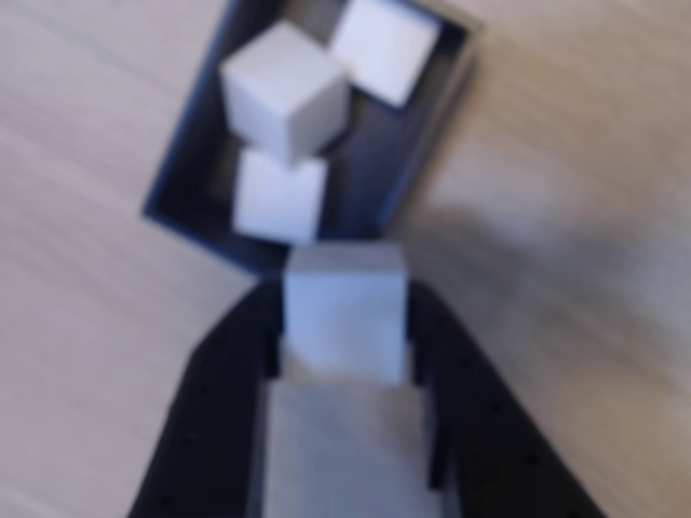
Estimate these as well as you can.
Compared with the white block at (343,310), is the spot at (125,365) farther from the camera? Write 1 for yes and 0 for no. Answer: 1
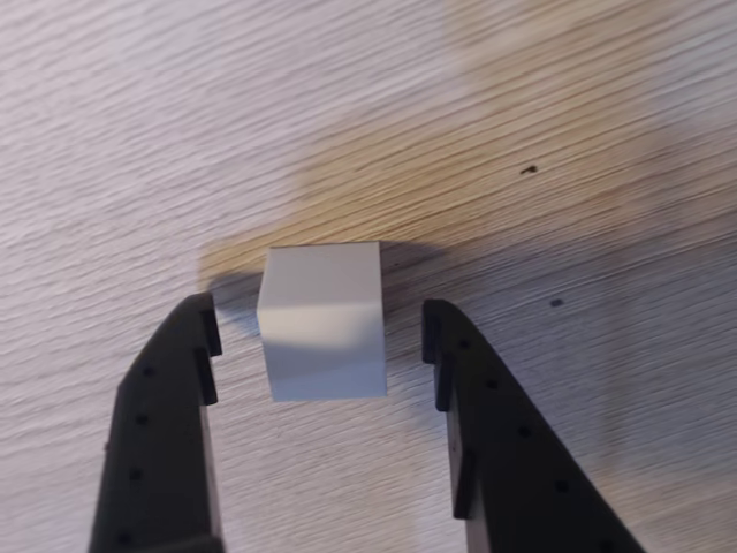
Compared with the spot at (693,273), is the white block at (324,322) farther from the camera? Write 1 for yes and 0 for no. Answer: 0
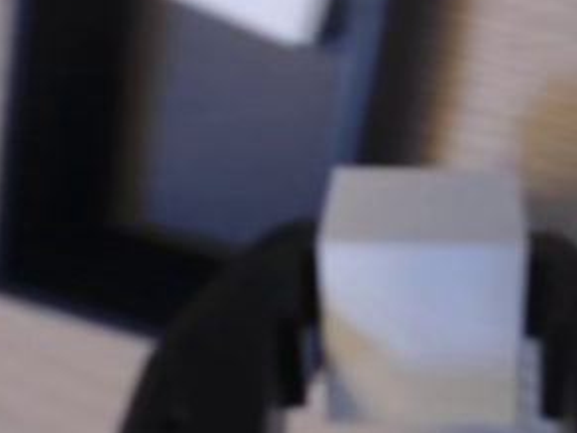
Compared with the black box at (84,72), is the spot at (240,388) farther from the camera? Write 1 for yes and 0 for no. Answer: 0
